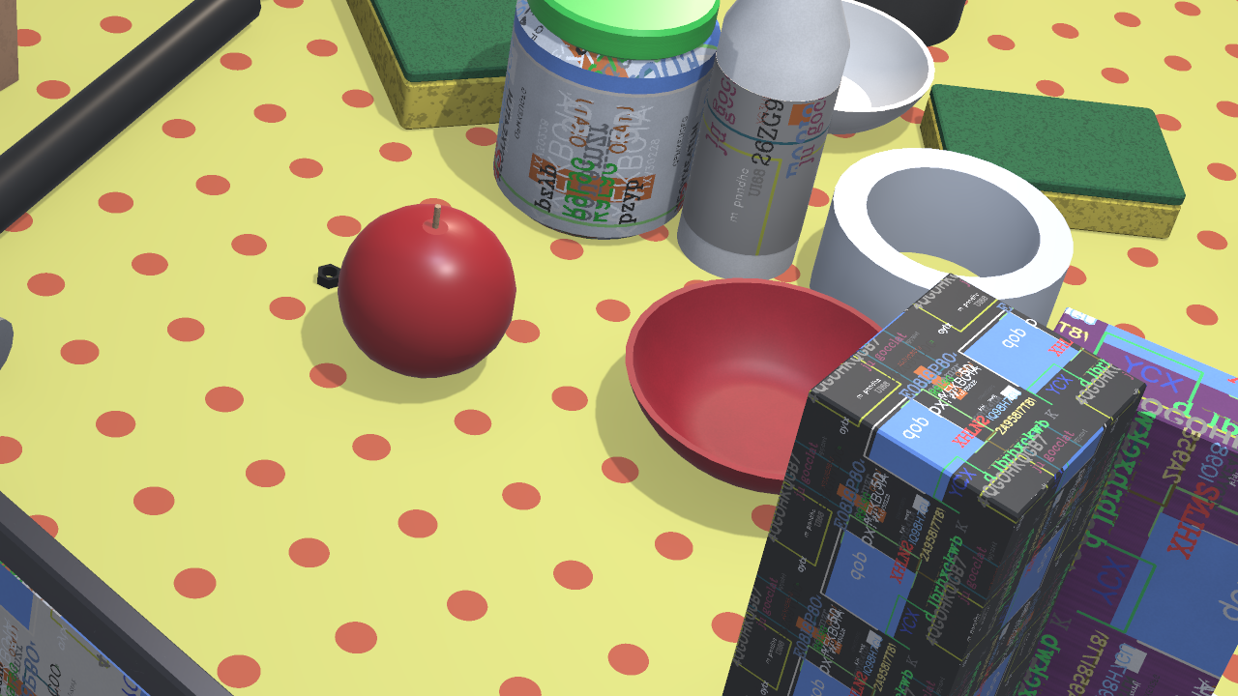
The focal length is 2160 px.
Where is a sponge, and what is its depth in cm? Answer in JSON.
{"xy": [1066, 154], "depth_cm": 101.6}
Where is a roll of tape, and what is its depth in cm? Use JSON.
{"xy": [943, 224], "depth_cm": 97.2}
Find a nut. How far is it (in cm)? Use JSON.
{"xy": [327, 273], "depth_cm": 90.5}
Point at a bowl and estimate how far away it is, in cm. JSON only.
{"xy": [738, 371], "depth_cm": 89.4}
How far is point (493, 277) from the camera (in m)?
0.837
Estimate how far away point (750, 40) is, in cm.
87.7
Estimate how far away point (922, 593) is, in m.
0.616
